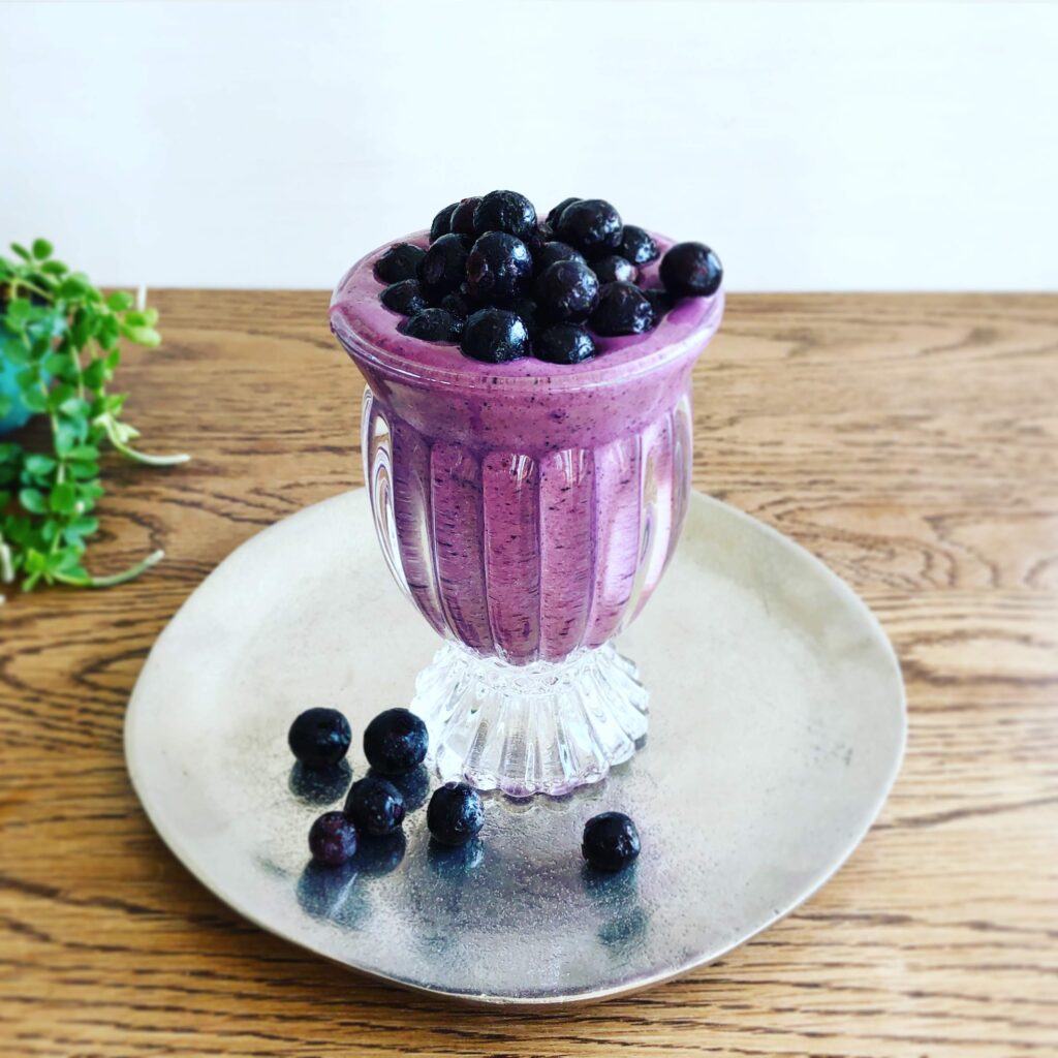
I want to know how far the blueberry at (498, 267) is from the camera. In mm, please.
Approx. 396 mm.
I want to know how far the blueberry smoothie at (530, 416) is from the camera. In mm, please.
Approx. 395 mm.
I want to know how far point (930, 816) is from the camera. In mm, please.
Approx. 449 mm.
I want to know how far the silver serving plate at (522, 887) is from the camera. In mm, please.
Approx. 427 mm.
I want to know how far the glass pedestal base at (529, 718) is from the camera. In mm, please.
Approx. 473 mm.
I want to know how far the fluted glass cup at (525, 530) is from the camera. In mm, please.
Approx. 419 mm.
